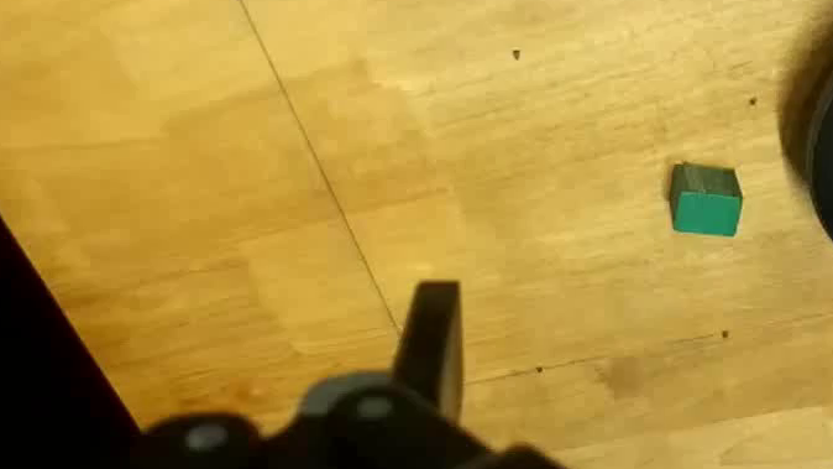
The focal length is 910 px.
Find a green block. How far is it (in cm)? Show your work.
Location: (707, 196)
Edges: (670, 196), (741, 203)
Span in pixels = √((741 − 670)² + (203 − 196)²) = 71 px
True span ≈ 4.2 cm
Distance = focal length × true span ÷ span in pixels = 910 × 4.2 ÷ 71 = 53.8 cm
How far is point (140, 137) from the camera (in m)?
0.586
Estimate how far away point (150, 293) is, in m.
0.642
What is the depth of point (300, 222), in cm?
60.8
